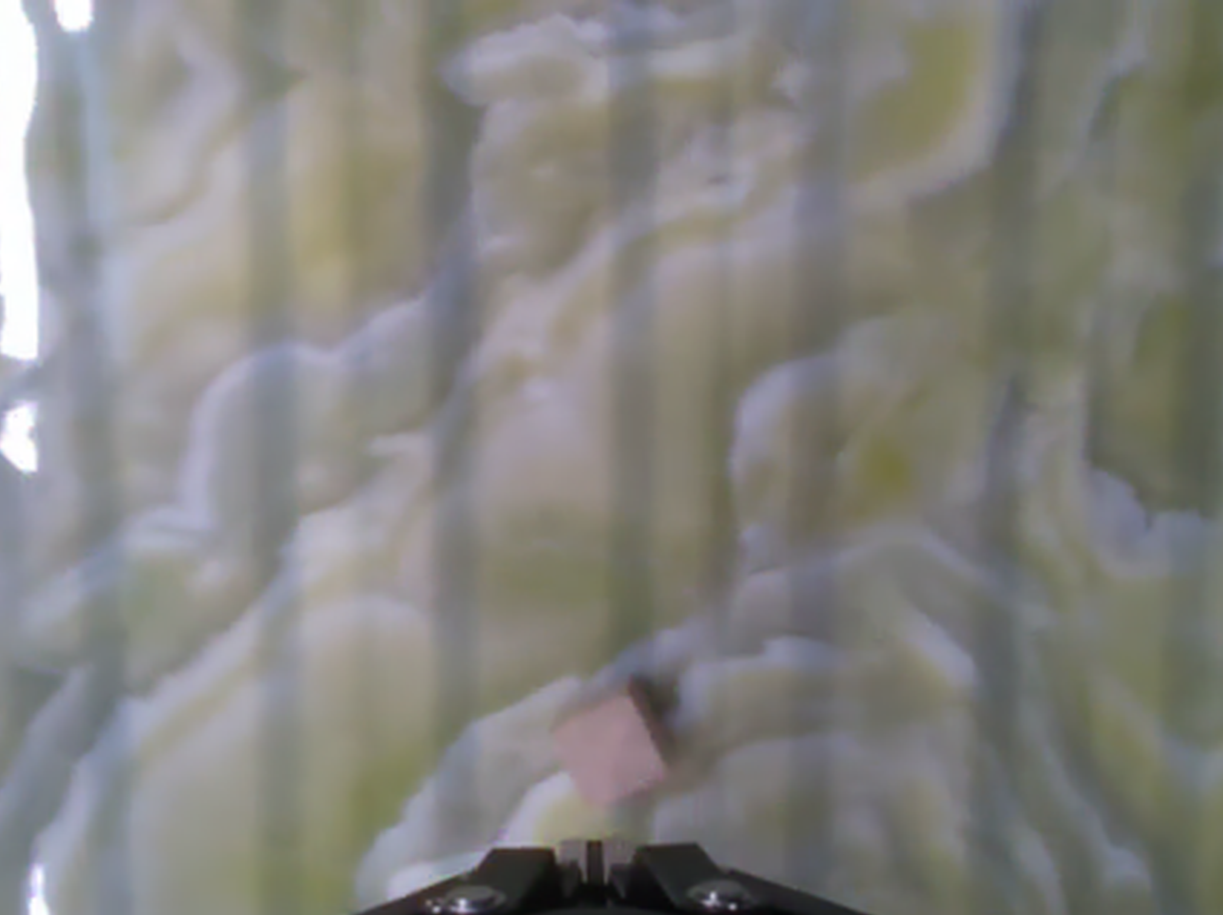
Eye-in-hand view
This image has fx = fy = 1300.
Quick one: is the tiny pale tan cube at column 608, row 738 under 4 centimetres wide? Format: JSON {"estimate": true}
